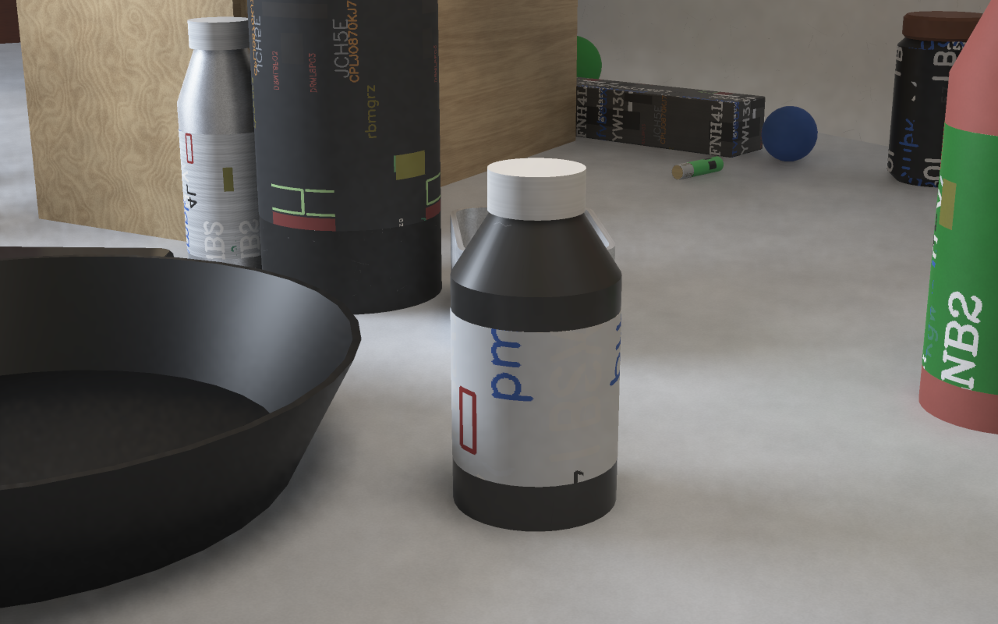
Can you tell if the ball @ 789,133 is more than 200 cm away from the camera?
no

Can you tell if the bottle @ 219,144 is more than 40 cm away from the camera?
yes

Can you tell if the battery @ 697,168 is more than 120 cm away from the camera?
no

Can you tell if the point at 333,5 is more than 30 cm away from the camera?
yes

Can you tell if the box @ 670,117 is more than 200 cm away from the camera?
no

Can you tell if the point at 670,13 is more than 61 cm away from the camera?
yes

